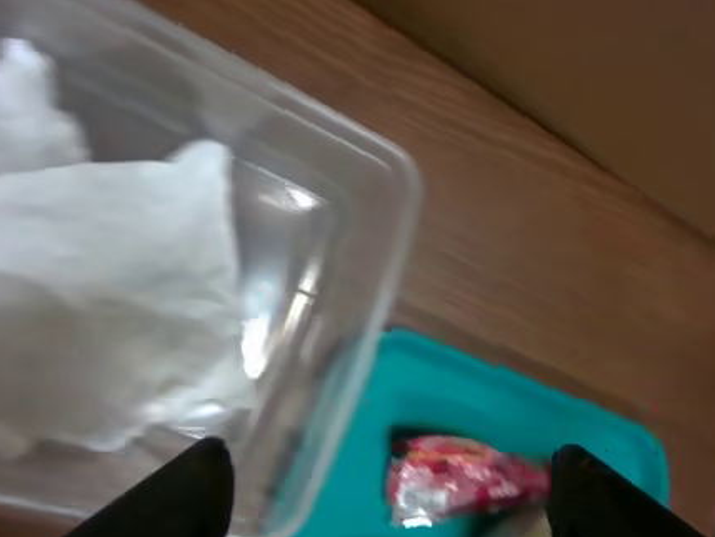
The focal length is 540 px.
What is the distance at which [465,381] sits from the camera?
1.239ft

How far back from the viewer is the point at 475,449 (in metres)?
0.37

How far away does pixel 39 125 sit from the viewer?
271 millimetres

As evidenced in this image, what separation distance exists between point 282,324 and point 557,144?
25.4cm

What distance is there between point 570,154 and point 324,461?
1.022ft

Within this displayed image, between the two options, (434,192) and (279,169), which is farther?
(434,192)

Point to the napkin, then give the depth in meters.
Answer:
(59,289), 0.279 meters

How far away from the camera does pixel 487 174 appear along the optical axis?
0.39m

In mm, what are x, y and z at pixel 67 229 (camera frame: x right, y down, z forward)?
(-140, -19, 271)

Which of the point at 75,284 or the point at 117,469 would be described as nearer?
the point at 75,284

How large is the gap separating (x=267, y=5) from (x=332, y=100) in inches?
2.71

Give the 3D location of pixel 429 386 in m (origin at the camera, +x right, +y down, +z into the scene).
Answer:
(0.049, 0.080, 0.368)

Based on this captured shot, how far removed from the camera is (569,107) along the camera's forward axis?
37.0 centimetres

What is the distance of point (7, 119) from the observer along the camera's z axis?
0.27 meters

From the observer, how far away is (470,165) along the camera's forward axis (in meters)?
0.39

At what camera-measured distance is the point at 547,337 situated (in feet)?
1.34

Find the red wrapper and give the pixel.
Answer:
[462,477]

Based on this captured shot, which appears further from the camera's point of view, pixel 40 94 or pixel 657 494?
pixel 657 494

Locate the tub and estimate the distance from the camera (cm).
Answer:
(359, 189), 29.3 cm

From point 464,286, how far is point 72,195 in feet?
0.81
